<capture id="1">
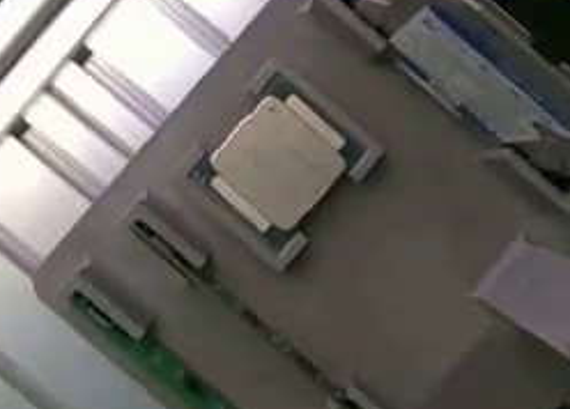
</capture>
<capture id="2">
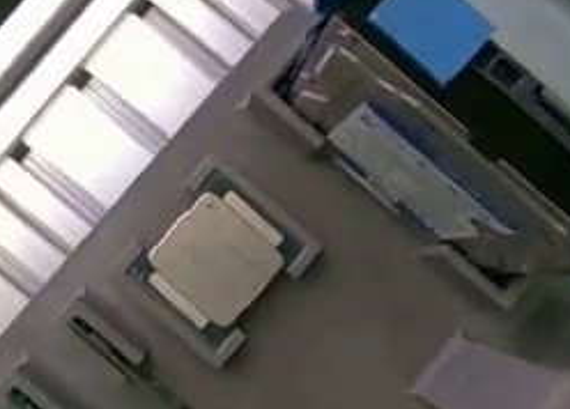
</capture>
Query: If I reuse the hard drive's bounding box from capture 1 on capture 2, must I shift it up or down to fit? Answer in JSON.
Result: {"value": "down"}
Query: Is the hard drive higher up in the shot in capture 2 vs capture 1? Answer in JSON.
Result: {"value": "no"}
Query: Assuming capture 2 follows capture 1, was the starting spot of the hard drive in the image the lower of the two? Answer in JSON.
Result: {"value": "no"}
